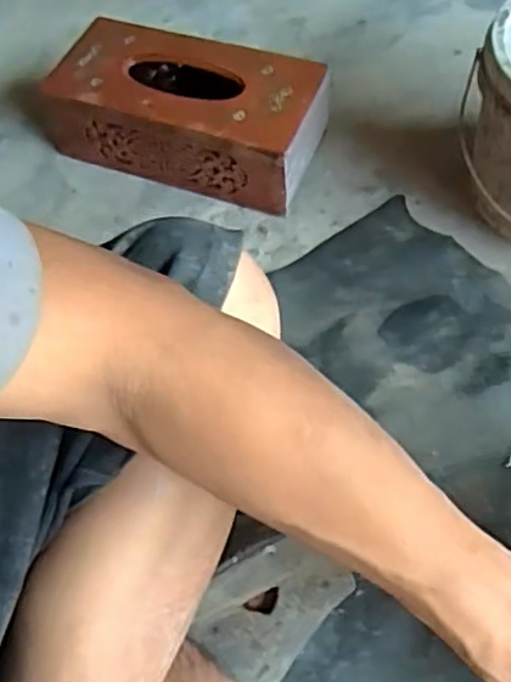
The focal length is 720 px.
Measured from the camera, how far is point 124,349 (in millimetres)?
276

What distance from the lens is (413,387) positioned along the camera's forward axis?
59.2cm

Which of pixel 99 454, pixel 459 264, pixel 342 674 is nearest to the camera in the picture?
pixel 99 454

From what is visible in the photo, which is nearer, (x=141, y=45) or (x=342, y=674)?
(x=342, y=674)

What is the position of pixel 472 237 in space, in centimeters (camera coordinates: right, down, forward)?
(20.3, -9.9, 67.1)

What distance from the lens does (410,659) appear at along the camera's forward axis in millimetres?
513

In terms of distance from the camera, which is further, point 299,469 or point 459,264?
point 459,264

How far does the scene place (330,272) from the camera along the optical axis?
2.193 ft

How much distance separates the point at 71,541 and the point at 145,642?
2.76 inches

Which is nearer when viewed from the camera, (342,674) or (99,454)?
(99,454)

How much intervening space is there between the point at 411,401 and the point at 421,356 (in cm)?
5.2

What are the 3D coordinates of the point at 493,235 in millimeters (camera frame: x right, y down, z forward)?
(223, -101, 671)

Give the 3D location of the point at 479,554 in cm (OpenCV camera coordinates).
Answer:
(10.8, 10.1, 36.4)

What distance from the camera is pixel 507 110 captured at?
0.54 m

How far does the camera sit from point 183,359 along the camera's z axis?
0.932 feet

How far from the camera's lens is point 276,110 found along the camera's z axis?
2.088ft

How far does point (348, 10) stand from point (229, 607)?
675 mm

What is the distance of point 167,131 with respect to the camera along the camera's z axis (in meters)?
0.65

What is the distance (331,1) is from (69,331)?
2.329 ft

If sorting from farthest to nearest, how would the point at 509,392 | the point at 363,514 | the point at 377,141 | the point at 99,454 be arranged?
1. the point at 377,141
2. the point at 509,392
3. the point at 99,454
4. the point at 363,514

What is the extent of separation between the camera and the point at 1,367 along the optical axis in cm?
24.3

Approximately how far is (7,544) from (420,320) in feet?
1.29

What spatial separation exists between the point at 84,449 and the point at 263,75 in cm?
42.4
